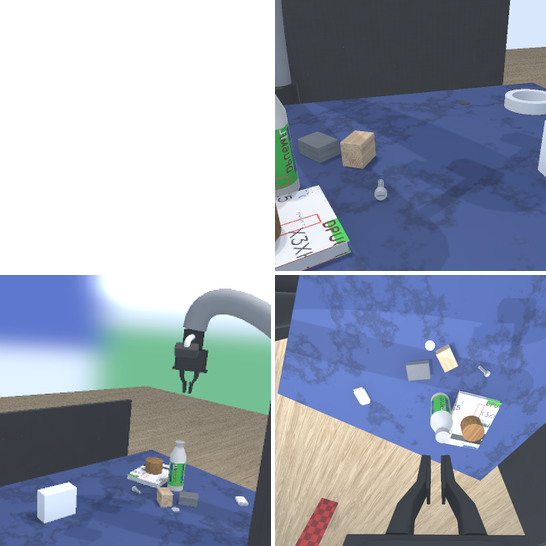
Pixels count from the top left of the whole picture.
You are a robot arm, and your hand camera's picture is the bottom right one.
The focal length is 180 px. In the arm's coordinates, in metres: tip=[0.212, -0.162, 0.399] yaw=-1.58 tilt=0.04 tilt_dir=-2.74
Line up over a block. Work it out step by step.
Block: pixel (446, 358)
Spot straight below the gripper: (433, 357)
Gap right in the picture ≈ 0.028 m
Gap up in the picture ≈ 0.006 m
Picture right, in the arm's axes = (cos(yaw), sin(yaw)) = (cos(-1.58), sin(-1.58)) = (-0.009, -1.000)
Picture up, in the arm's axes = (-sin(yaw), cos(yaw)) = (1.000, -0.009)
Move = gap right · picture right + gap up · picture up = 0.028 · (-0.009, -1.000) + 0.006 · (1.000, -0.009) = (0.006, -0.028) m
Target = tip + move = (0.212, -0.162) + (0.006, -0.028) = (0.218, -0.190) m
Distance to move = √(0.006² + (-0.028)²) = 0.029 m
Already lined up (within 0.02 m)? 0.029 ≥ 0.02, so no
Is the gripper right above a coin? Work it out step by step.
Coin: pixel (429, 345)
Spot straight below the gripper: (433, 357)
Gap right in the picture ≈ -0.007 m
Gap up in the picture ≈ 0.027 m
Picture right, in the arm's axes = (cos(yaw), sin(yaw)) = (cos(-1.58), sin(-1.58)) = (-0.009, -1.000)
Picture up, in the arm's axes = (-sin(yaw), cos(yaw)) = (1.000, -0.009)
Move = gap right · picture right + gap up · picture up = -0.007 · (-0.009, -1.000) + 0.027 · (1.000, -0.009) = (0.027, 0.007) m
Target = tip + move = (0.212, -0.162) + (0.027, 0.007) = (0.239, -0.155) m
Distance to move = √(0.027² + 0.007²) = 0.028 m
Lined up (within 0.02 m)? 0.028 ≥ 0.02, so no
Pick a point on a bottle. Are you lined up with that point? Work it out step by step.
Bottle: pixel (441, 417)
Spot straight below the gripper: (433, 357)
Gap right in the picture ≈ 0.015 m
Gap up in the picture ≈ -0.097 m
Picture right, in the arm's axes = (cos(yaw), sin(yaw)) = (cos(-1.58), sin(-1.58)) = (-0.009, -1.000)
Picture up, in the arm's axes = (-sin(yaw), cos(yaw)) = (1.000, -0.009)
Move = gap right · picture right + gap up · picture up = 0.015 · (-0.009, -1.000) + (-0.097) · (1.000, -0.009) = (-0.097, -0.014) m
Target = tip + move = (0.212, -0.162) + (-0.097, -0.014) = (0.115, -0.176) m
Distance to move = √((-0.097)² + (-0.014)²) = 0.098 m
Lined up (within 0.02 m)? 0.098 ≥ 0.02, so no
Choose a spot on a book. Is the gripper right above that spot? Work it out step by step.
Book: pixel (471, 408)
Spot straight below the gripper: (433, 357)
Gap right in the picture ≈ 0.101 m
Gap up in the picture ≈ -0.135 m
Picture right, in the arm's axes = (cos(yaw), sin(yaw)) = (cos(-1.58), sin(-1.58)) = (-0.009, -1.000)
Picture up, in the arm's axes = (-sin(yaw), cos(yaw)) = (1.000, -0.009)
Move = gap right · picture right + gap up · picture up = 0.101 · (-0.009, -1.000) + (-0.135) · (1.000, -0.009) = (-0.136, -0.100) m
Target = tip + move = (0.212, -0.162) + (-0.136, -0.100) = (0.076, -0.262) m
Distance to move = √((-0.136)² + (-0.100)²) = 0.169 m
Lined up (within 0.02 m)? 0.169 ≥ 0.02, so no
